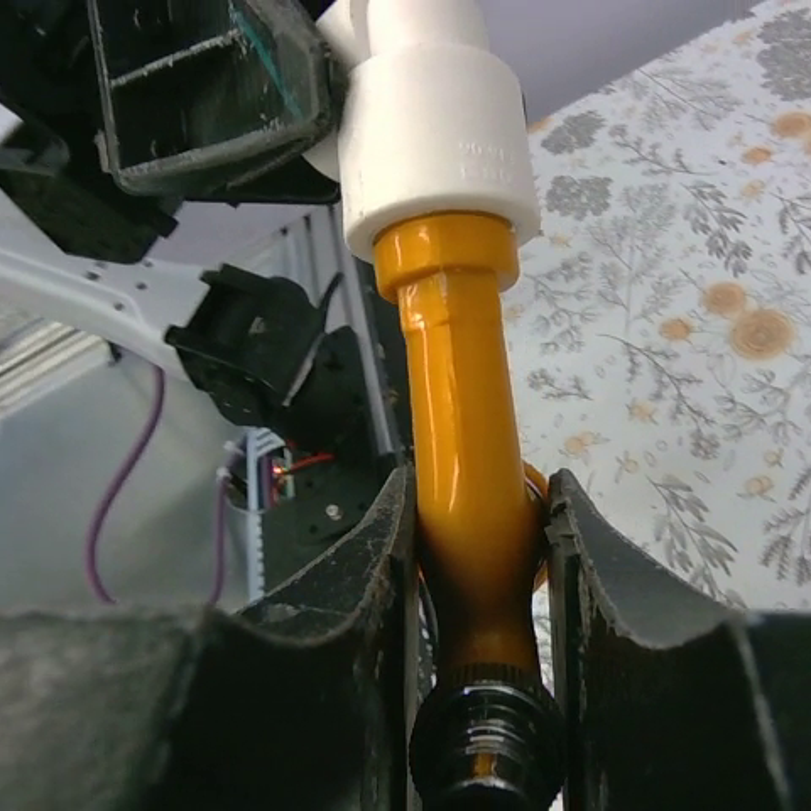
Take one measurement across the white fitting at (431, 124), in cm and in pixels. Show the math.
Physical span ≈ 3.7 cm
Edges: (339, 136), (525, 113)
Span in pixels = √((525 - 339)² + (136 - 113)²) = 187 px
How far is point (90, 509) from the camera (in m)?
0.592
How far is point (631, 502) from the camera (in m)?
0.395
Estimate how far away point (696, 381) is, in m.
0.422
